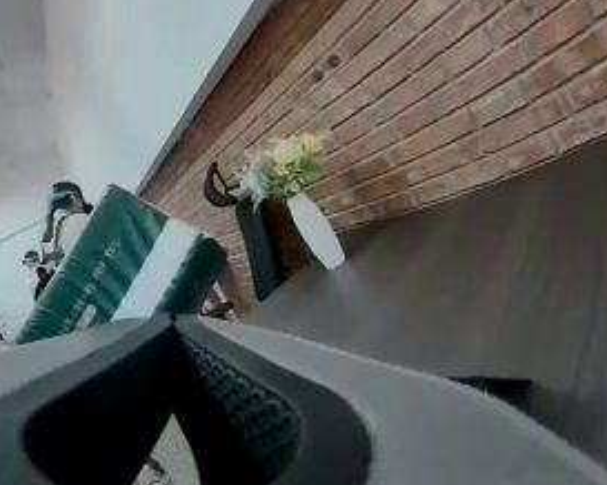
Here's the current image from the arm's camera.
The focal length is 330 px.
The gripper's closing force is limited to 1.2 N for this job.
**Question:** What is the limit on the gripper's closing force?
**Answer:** 1.2 N

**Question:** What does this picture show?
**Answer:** A tilted wrist-camera view of a gripper near a green and white packet, with a dark surface, a white vase of flowers and a brick wall beyond.

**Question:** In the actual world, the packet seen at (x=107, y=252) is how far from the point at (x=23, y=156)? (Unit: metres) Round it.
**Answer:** 4.96 metres

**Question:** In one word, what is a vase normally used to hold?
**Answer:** Flowers

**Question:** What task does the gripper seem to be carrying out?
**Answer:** It seems to be picking up or moving a green and white packet.

